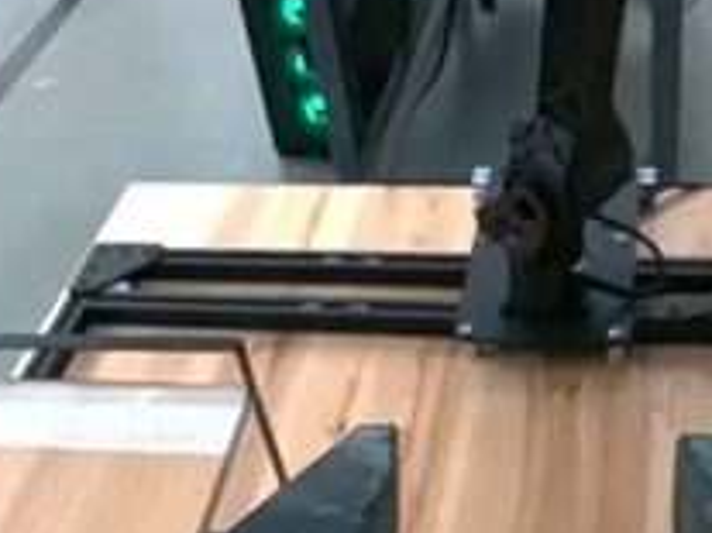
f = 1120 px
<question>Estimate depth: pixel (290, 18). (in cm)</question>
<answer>224.9 cm.</answer>
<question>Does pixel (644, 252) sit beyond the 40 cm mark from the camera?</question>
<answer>Yes.</answer>
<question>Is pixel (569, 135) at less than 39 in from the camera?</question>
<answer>Yes.</answer>
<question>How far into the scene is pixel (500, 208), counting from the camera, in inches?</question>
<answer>30.6 in.</answer>
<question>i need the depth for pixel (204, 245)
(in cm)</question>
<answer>94.4 cm.</answer>
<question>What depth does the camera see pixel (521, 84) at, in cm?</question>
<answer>251.9 cm.</answer>
